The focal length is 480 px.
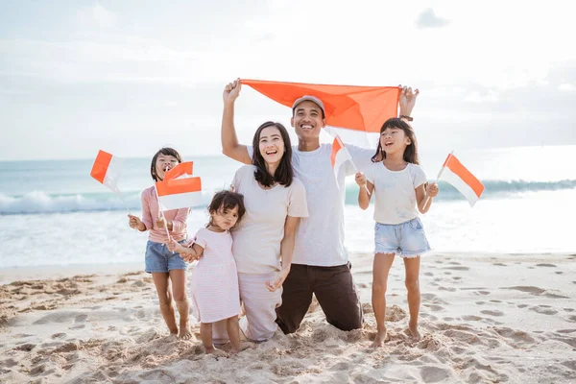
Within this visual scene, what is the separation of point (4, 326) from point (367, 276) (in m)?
4.75

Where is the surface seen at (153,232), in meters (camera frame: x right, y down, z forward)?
(-1.26, 0.38, 4.52)

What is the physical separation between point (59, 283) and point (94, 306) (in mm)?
1717

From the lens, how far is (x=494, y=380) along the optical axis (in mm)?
3477

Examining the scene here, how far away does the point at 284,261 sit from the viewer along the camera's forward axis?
416 centimetres

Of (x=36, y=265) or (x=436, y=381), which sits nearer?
(x=436, y=381)

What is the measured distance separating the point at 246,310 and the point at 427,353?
5.21 feet

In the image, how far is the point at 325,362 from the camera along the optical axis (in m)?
3.89

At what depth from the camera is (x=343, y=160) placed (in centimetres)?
422

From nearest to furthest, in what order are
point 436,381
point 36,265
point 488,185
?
1. point 436,381
2. point 36,265
3. point 488,185

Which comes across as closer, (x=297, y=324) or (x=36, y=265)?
(x=297, y=324)

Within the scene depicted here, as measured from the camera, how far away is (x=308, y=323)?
4965mm

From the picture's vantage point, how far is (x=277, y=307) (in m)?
4.52

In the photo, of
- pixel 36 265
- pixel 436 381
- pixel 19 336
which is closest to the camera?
pixel 436 381

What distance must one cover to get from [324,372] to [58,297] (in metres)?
4.53

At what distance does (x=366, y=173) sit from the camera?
447 cm

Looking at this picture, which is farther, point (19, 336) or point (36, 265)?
point (36, 265)

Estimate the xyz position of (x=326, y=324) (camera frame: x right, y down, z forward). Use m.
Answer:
(0.38, 1.31, 4.76)

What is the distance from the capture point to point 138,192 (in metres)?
22.1

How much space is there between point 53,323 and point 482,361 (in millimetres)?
4459

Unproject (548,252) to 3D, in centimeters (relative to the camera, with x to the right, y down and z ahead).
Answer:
(479, 110, 887)

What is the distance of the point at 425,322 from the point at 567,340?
1.25m

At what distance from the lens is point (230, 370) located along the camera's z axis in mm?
3697
